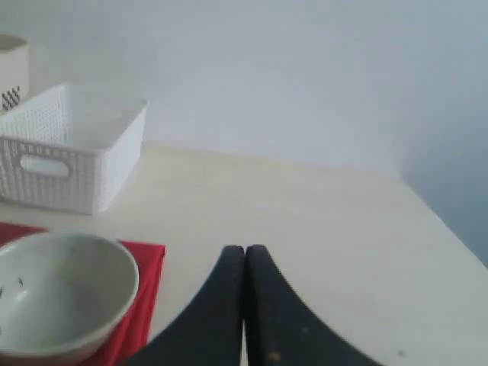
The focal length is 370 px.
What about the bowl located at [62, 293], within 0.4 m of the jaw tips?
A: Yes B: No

A

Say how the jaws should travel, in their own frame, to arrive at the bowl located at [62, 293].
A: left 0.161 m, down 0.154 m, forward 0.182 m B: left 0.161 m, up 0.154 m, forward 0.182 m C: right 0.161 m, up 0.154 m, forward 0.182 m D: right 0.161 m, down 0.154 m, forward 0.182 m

A

